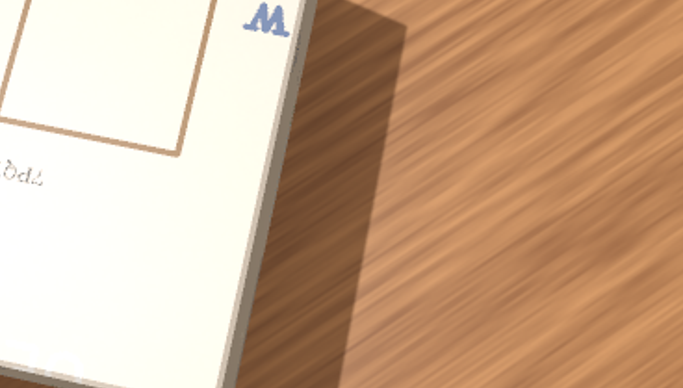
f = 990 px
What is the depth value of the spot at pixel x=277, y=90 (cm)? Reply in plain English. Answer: In camera coordinates, the spot at pixel x=277, y=90 has a depth of 14.7 centimetres.
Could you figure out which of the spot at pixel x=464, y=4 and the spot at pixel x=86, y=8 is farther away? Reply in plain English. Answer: Of the spot at pixel x=464, y=4 and the spot at pixel x=86, y=8, the one with the larger depth is the spot at pixel x=464, y=4.
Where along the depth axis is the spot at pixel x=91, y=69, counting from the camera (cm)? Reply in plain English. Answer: The spot at pixel x=91, y=69 lies at roughly 14.5 centimetres from the camera.
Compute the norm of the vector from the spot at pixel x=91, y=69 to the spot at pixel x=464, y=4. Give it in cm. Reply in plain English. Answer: The spot at pixel x=464, y=4 lies at a distance from the spot at pixel x=91, y=69 of about 9.3 centimetres.
